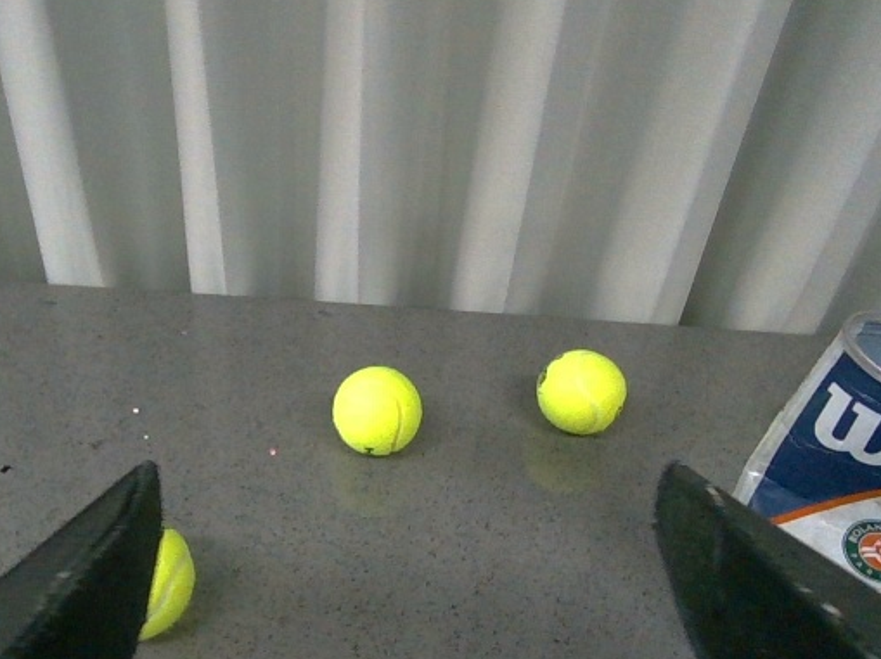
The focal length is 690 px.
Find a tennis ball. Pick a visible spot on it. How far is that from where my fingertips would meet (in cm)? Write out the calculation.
Where the fingertips would meet: pixel (400, 492), depth ≈ 10.2 cm
Tennis ball: pixel (378, 402), depth ≈ 50.5 cm
Ahead = object depth - fingertip depth = 50.5 - 10.2 = 40.3 cm
Right of the fingertips ≈ 1.9 cm
Down from the fingertips ≈ 1.8 cm
Distance = √(ahead² + right² + down²) = √(40.3² + 1.9² + 1.8²) = 40.4 cm
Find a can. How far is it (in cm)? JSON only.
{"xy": [819, 474], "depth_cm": 32.6}
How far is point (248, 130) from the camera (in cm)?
66.2
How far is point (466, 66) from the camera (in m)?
0.63
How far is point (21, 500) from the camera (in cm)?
47.3
